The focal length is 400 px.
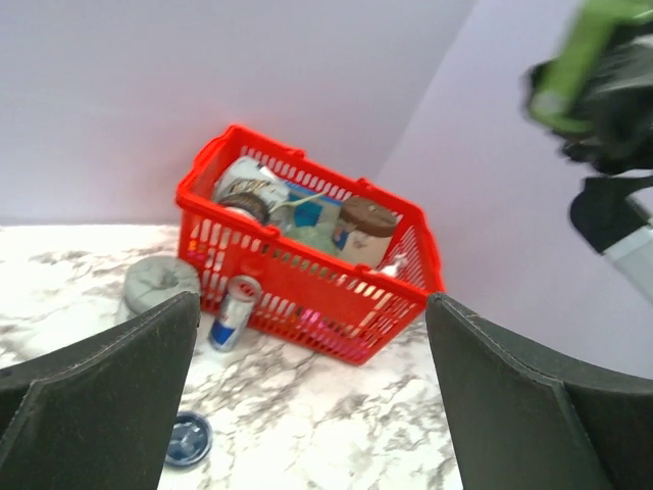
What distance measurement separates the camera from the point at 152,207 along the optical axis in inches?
32.56

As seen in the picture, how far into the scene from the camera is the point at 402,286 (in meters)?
0.61

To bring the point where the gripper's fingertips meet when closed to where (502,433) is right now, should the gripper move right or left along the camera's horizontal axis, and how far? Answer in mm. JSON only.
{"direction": "right", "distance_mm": 44}

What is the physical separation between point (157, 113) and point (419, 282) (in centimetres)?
55.5

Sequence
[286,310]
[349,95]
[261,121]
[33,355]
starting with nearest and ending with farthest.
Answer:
[33,355] → [286,310] → [261,121] → [349,95]

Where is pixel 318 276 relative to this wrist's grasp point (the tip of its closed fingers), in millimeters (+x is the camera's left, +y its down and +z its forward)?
(10, 22, 479)

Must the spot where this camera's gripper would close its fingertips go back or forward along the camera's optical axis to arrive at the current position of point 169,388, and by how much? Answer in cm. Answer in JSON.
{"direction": "back", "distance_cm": 2.8}

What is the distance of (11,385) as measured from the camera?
2.61 inches

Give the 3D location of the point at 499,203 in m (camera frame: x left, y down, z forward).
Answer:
(-0.381, -0.103, 0.891)

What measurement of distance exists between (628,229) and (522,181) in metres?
0.47

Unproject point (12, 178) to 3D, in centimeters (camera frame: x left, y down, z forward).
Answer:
(51.6, -11.7, 64.4)

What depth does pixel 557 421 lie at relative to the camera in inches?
2.56

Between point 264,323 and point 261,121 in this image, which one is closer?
point 264,323

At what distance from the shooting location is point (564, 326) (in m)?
0.80

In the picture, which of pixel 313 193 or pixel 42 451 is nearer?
pixel 42 451

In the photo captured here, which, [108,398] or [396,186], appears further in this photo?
[396,186]

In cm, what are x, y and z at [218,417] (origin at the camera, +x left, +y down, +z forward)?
(16.3, 24.7, 58.7)

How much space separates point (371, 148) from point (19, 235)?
793 mm

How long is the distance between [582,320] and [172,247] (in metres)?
0.83

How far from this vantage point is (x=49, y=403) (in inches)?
2.74

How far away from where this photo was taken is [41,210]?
70.3cm

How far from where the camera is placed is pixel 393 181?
1115 millimetres

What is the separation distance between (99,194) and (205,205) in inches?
12.70

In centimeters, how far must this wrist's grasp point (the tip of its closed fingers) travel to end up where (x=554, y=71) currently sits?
29.9

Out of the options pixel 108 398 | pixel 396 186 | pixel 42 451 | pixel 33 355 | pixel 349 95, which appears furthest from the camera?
pixel 396 186

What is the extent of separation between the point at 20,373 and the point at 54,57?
2.182 feet

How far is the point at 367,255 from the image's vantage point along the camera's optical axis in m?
0.81
